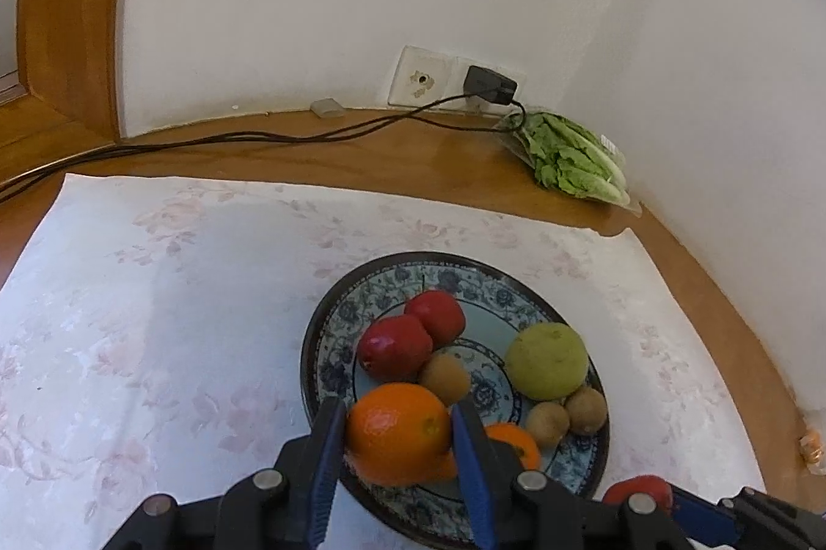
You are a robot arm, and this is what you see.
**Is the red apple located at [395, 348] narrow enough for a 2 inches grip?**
Yes.

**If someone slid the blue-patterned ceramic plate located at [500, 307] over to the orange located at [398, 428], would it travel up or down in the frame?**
Down.

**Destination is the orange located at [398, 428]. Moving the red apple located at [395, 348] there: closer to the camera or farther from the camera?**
Closer.

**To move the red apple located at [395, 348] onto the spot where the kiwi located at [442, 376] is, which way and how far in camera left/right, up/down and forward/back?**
Right by 0.9 inches, down by 0.5 inches and forward by 0.1 inches.

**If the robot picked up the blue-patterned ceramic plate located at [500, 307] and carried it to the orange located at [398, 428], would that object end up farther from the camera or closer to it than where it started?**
Closer.

